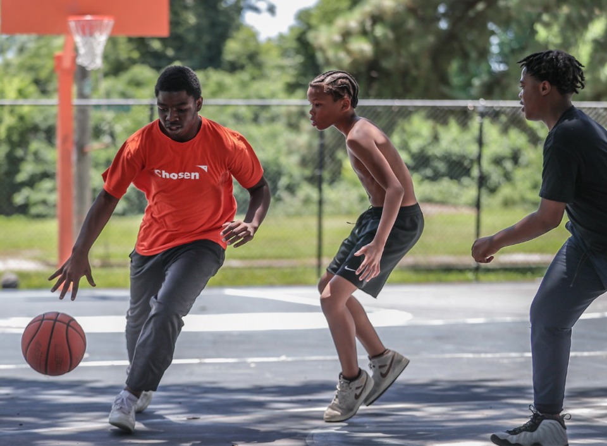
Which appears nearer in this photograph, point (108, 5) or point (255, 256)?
point (108, 5)

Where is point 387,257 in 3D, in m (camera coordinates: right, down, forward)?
(0.48, 0.20, 5.87)

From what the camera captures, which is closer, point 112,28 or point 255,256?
point 112,28

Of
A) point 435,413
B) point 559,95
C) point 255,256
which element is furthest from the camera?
point 255,256

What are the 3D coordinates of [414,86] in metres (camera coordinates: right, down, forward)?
(2.22, -2.73, 20.42)

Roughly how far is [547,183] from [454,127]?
16.8 metres

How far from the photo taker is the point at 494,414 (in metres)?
6.08

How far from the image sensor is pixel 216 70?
38.2m

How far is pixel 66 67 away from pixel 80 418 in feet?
24.7

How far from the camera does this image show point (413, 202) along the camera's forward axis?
19.6 feet

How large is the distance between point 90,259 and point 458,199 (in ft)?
27.1

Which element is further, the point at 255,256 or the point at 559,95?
the point at 255,256

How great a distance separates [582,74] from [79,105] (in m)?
9.62

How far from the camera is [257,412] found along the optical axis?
20.2 ft

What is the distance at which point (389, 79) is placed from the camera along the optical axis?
821 inches

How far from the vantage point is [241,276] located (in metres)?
14.4

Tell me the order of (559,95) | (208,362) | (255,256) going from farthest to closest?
(255,256)
(208,362)
(559,95)

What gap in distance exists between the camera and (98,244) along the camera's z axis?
1778 cm

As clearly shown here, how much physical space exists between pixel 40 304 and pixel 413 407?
5887 millimetres

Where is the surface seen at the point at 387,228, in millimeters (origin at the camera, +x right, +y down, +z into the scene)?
(452, 29, 5469)

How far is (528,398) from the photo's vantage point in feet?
21.6

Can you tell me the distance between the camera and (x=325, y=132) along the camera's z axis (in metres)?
22.2

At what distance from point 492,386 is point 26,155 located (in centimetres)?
1386
